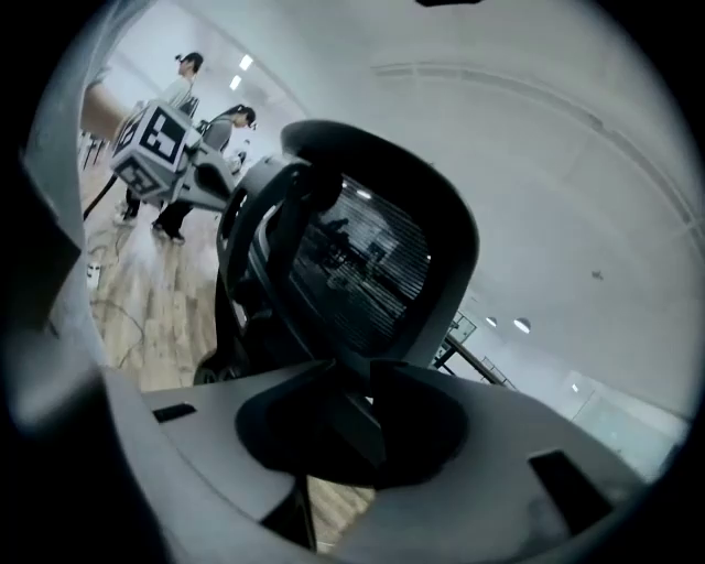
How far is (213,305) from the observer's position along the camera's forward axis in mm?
1187

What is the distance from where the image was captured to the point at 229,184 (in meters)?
0.211

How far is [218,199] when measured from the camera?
0.207m

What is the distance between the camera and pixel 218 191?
0.205 m

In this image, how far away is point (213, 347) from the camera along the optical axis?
90.6cm

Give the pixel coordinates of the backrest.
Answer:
(364, 266)
